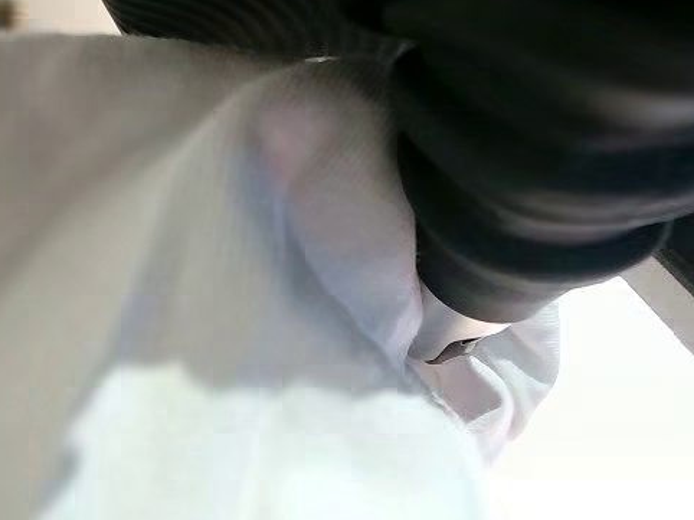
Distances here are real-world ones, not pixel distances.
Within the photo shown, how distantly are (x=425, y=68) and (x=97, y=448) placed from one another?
74 millimetres

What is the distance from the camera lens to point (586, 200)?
67mm

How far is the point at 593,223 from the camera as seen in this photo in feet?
0.24

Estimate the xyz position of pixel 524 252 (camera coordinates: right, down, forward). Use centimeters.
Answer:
(3.0, -0.1, 7.9)

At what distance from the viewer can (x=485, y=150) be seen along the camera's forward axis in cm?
6.6

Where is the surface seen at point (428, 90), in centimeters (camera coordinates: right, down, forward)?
(1.1, -2.4, 6.7)

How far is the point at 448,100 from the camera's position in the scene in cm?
6.6

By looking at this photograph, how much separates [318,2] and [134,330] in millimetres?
76

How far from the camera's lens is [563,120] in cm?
6.1

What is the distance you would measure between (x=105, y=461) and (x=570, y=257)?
0.267ft

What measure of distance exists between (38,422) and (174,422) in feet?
0.07

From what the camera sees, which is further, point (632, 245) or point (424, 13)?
point (632, 245)

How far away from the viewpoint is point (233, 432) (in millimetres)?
71

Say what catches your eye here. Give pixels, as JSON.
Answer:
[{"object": "cloth", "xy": [134, 360]}]

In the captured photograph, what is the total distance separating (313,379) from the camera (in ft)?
0.26

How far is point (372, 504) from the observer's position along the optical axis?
74 millimetres
